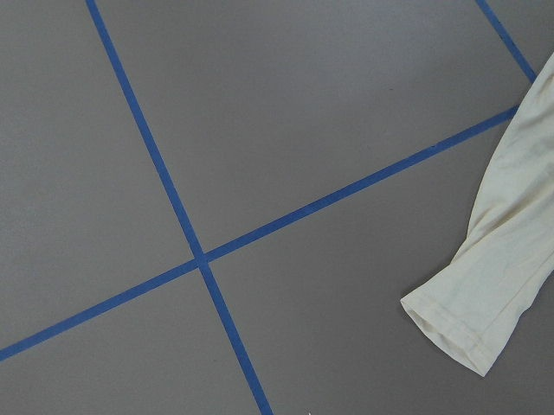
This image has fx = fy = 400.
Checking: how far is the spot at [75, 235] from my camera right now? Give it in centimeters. 40.5cm
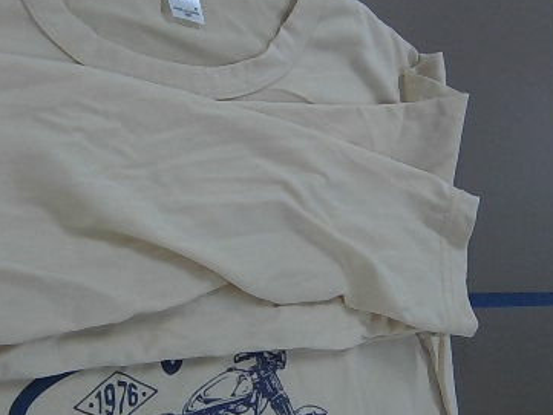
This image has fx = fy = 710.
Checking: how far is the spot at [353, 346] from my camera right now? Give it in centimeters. 39.7cm
